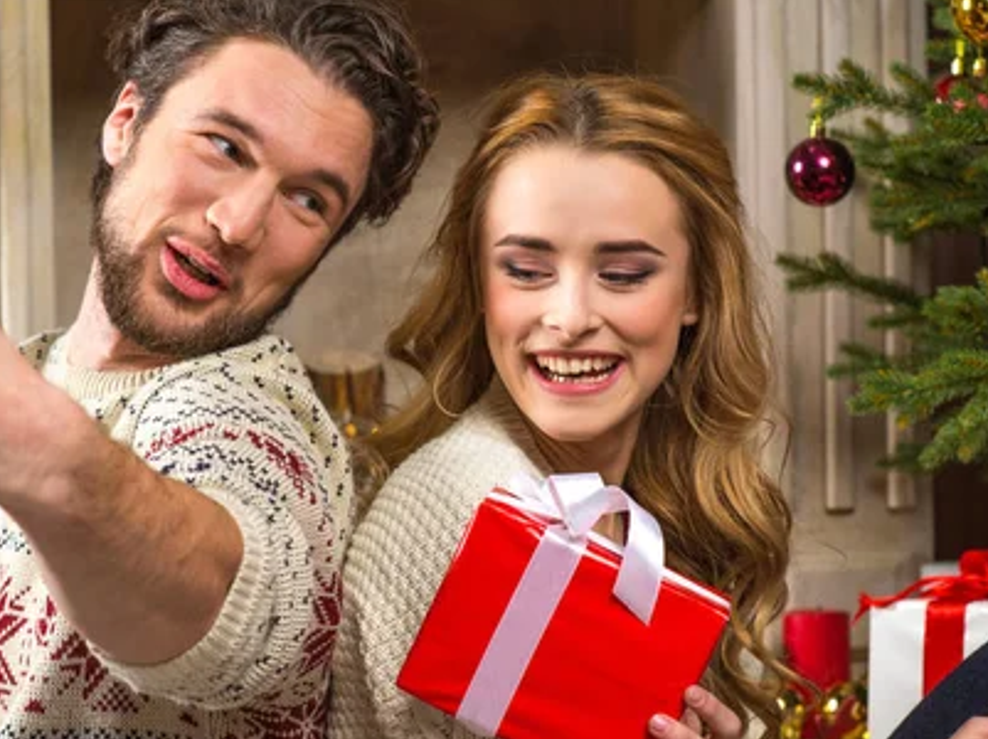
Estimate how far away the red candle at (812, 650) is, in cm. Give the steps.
Edge pixels: (822, 608), (822, 691)
Physical size ≈ 12.9 cm
Size in the image = 691 - 608 = 83 px
Focal length ≈ 1840 px
Distance = focal length * physical size / size in the image = 1840 * 12.9 / 83 = 286.0 cm
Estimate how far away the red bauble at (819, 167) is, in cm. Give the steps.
Edge pixels: (819, 135), (819, 207)
Physical size ≈ 10.7 cm
Size in the image = 207 - 135 = 72 px
Distance = focal length * physical size / size in the image = 1840 * 10.7 / 72 = 273.4 cm
